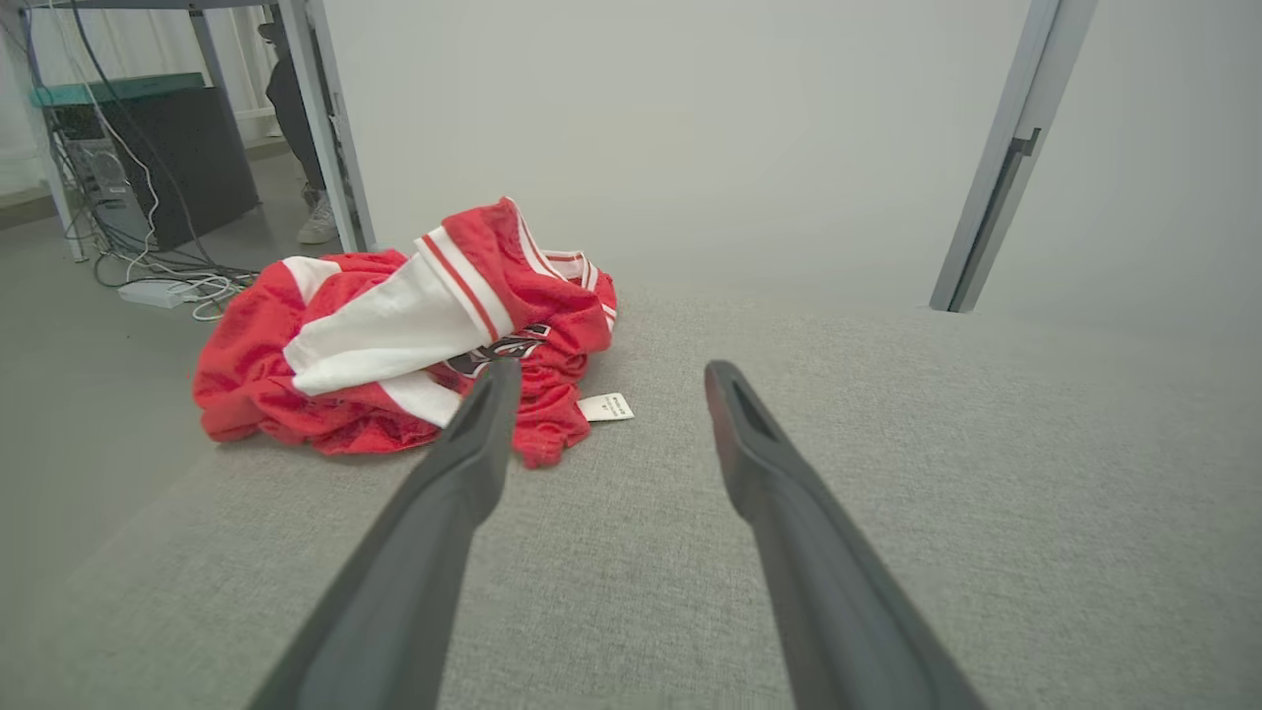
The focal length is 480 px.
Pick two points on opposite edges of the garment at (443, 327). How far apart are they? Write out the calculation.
Actual size ≈ 24.9 cm
Endpoints: (225, 313), (611, 339)
Size in the image = √((611 - 225)² + (339 - 313)²) = 387 px
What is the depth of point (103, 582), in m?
0.219
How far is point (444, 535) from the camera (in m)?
0.069
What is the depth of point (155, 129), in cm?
145.8
